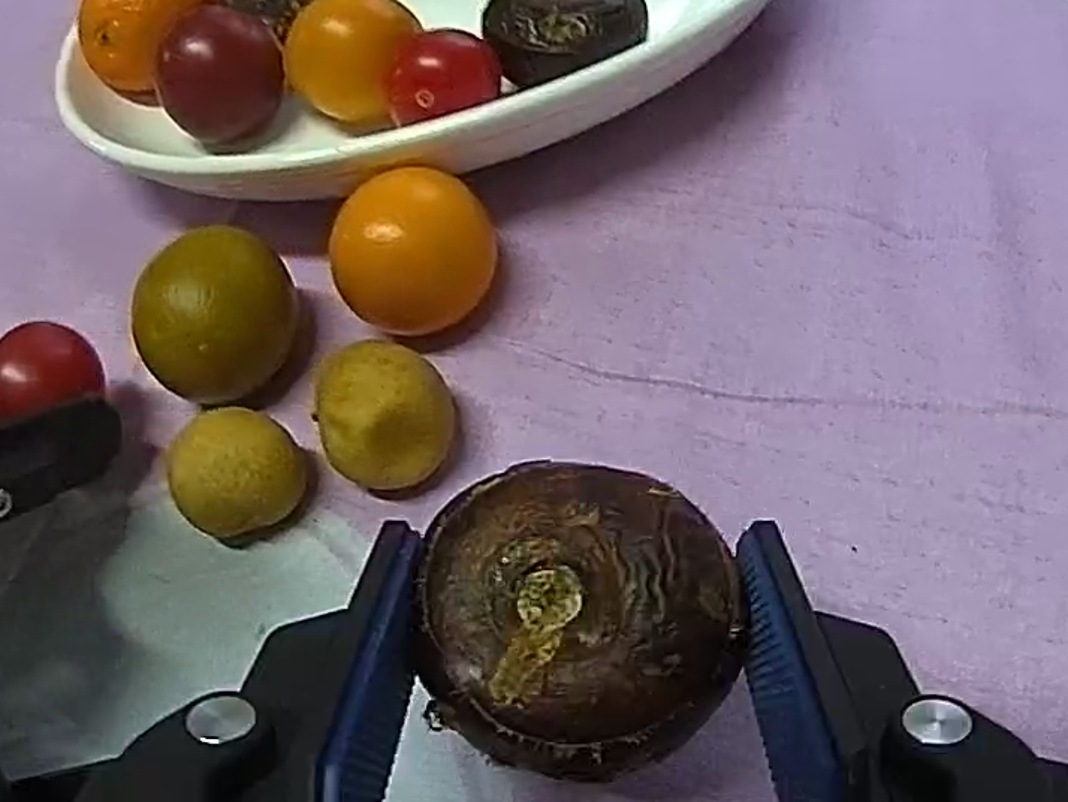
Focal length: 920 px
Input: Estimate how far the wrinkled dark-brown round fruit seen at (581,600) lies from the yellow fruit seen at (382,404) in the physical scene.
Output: ~7.3 cm
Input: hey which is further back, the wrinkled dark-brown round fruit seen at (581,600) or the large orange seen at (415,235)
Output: the large orange
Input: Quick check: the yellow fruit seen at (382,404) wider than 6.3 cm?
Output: no
